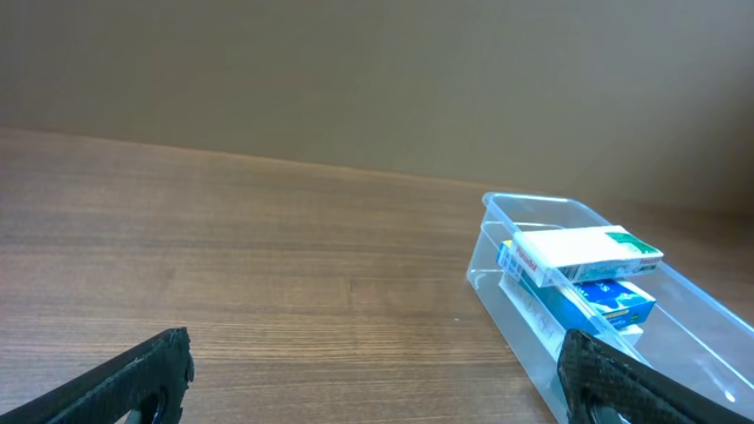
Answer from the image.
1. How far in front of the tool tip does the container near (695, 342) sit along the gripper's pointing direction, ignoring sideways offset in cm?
15.7
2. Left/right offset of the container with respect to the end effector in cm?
right by 25.6
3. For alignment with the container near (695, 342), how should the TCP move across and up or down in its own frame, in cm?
right by 25.6 and down by 15.5
